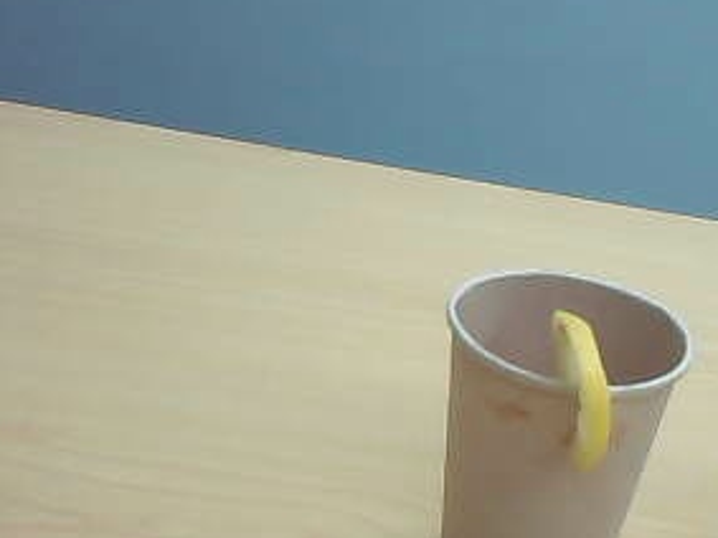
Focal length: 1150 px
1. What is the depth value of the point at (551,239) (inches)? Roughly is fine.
25
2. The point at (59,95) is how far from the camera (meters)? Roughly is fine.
0.74
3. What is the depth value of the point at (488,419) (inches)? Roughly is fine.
13
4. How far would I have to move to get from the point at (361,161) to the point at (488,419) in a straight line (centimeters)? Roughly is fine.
42
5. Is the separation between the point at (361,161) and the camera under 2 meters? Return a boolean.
True
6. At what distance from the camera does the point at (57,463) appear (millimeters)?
406
